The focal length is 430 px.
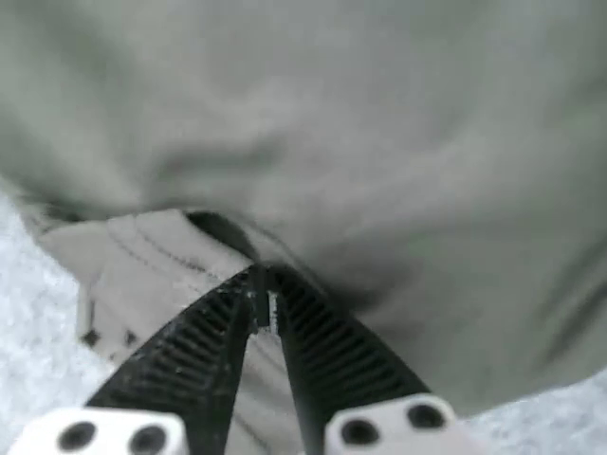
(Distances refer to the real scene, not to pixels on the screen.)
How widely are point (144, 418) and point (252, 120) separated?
7.0 cm

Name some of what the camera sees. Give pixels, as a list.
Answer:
- stitched band (133, 256)

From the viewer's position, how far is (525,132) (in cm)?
10.6

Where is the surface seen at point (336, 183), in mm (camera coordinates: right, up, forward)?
(10, 10, 115)

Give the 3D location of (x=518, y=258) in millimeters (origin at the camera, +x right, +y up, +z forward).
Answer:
(62, -11, 122)

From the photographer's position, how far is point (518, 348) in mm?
136

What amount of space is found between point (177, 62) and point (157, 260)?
0.055m

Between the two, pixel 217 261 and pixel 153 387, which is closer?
pixel 153 387

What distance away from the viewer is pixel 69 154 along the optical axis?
0.114 m

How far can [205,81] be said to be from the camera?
0.347ft

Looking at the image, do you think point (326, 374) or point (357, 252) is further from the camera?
point (357, 252)

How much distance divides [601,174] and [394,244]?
5.5 centimetres

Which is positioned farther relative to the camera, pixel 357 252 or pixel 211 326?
pixel 357 252

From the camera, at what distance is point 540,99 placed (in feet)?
0.338

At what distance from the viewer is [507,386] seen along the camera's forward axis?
0.143 m

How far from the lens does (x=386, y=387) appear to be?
85mm

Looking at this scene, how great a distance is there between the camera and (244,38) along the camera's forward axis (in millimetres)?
101
